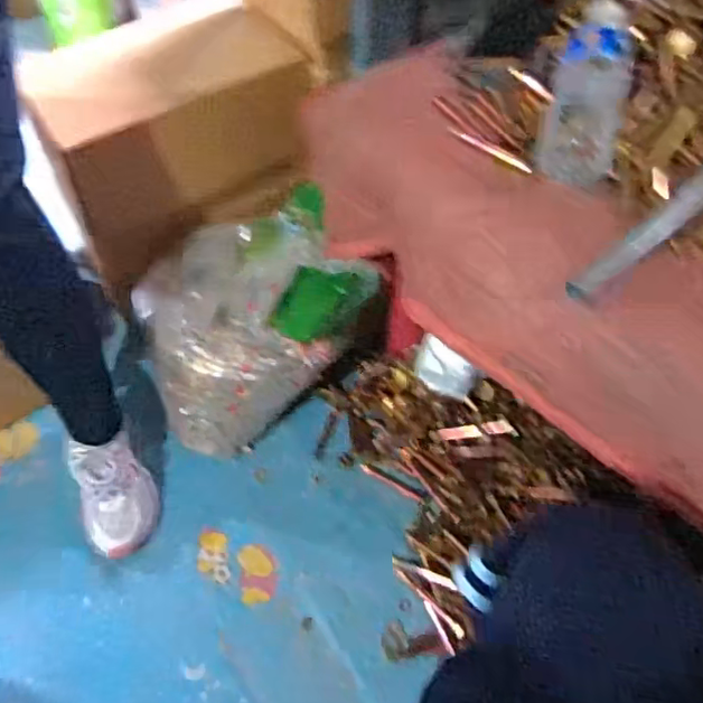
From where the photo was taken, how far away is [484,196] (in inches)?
25.46

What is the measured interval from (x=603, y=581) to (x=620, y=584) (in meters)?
0.018

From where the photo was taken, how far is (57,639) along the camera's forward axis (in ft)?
2.789

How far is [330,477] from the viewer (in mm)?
991

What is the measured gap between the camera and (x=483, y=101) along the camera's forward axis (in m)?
0.686

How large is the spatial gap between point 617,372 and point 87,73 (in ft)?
2.619

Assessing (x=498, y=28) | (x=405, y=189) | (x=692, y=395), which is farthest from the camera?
(x=498, y=28)

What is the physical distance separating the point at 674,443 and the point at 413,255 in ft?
0.930

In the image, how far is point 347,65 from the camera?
872mm

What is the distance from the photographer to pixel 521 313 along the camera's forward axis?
2.059ft

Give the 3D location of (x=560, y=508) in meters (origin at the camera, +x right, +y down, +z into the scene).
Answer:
(0.255, 0.198, 0.914)

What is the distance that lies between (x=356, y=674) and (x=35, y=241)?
2.133 feet

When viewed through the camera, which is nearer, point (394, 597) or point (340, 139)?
point (340, 139)

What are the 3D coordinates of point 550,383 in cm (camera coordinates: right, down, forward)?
(17.0, 2.6, 63.1)

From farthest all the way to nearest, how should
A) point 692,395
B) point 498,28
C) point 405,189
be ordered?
point 498,28
point 405,189
point 692,395

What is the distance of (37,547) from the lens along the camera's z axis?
0.910 metres

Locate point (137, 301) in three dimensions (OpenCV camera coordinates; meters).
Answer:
(-0.319, -0.074, 0.922)

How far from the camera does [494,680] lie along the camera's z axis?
18.15 inches

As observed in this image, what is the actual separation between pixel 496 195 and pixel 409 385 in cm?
42.3

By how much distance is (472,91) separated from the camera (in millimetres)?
694

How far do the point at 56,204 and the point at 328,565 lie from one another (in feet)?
2.530

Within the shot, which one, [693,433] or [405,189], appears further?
[405,189]

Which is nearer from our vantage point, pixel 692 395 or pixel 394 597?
pixel 692 395
